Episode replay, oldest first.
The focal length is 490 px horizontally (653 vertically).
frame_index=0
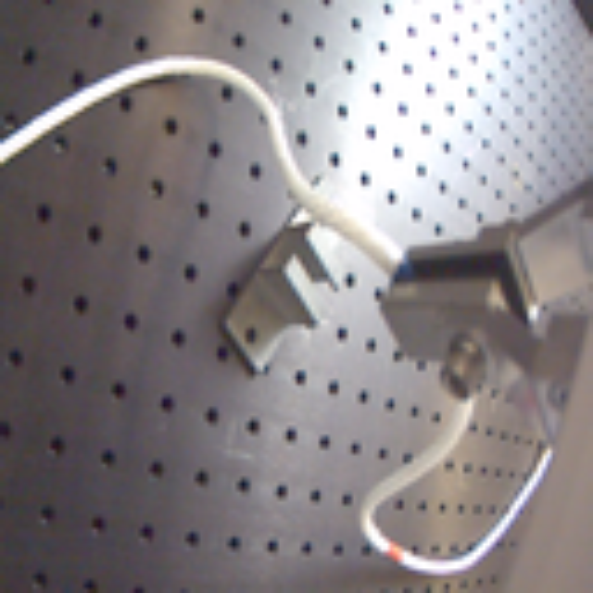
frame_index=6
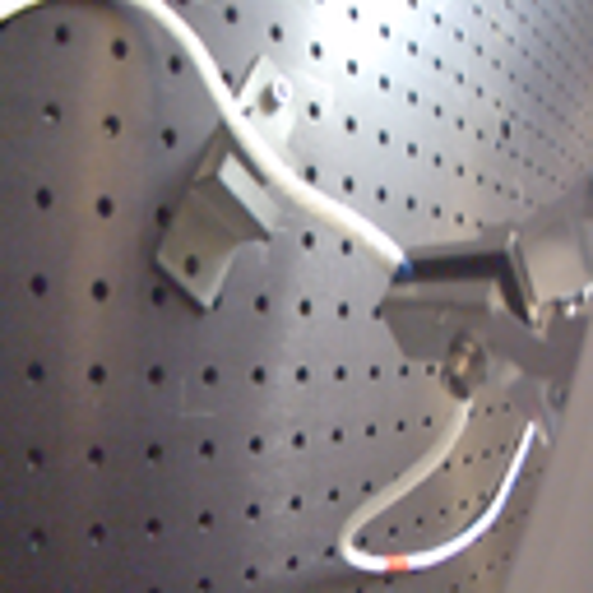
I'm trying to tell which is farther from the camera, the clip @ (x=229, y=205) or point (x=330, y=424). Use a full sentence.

Of the clip @ (x=229, y=205) and point (x=330, y=424), the one sitting further away is point (x=330, y=424).

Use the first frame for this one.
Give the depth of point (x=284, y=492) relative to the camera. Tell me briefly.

Point (x=284, y=492) sits 25.9 centimetres from the camera.

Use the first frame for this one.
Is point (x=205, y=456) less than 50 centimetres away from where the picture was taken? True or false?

true

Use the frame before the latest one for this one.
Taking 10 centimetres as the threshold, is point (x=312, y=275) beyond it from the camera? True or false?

true

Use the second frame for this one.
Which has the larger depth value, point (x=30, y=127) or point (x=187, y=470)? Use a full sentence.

Of point (x=30, y=127) and point (x=187, y=470), the camera is farther from point (x=187, y=470).

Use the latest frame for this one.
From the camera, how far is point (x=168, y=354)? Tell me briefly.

The camera's distance to point (x=168, y=354) comes out to 19.0 centimetres.

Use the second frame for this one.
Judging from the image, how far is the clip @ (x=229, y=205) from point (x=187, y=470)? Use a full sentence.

The distance separating the clip @ (x=229, y=205) and point (x=187, y=470) is roughly 8.3 centimetres.

